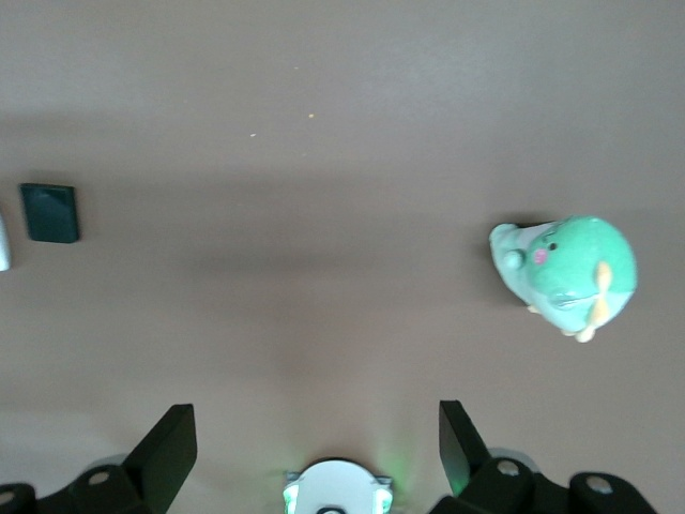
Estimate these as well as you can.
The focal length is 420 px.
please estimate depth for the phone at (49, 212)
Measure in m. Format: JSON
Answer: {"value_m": 0.587}
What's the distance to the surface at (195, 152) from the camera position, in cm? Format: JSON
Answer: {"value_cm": 56.4}
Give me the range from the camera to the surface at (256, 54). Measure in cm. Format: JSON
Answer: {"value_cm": 51.9}
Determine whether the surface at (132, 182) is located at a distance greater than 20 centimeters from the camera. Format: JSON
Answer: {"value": true}
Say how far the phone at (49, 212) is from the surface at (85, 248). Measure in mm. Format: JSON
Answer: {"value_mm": 69}
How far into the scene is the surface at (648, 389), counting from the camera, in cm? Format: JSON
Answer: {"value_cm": 63.2}
